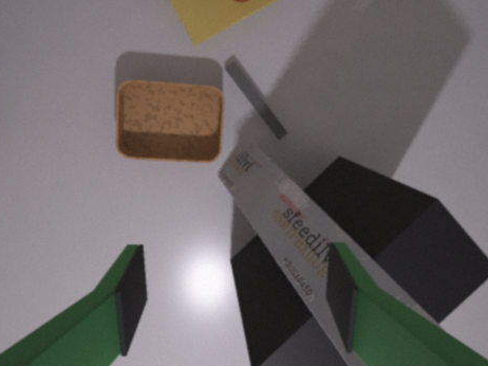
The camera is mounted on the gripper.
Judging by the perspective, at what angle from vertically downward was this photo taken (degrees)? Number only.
16
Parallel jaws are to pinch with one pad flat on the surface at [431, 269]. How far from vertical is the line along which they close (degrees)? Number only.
0
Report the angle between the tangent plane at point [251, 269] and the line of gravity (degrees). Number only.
0
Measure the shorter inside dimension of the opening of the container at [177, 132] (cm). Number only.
6
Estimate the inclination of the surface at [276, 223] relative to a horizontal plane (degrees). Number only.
67
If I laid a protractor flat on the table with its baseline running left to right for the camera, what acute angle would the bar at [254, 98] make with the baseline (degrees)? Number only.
52
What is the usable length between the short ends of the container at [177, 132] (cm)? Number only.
8
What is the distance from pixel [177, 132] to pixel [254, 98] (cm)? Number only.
7
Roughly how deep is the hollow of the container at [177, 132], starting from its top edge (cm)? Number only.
2
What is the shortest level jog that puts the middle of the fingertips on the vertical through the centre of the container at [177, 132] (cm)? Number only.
5
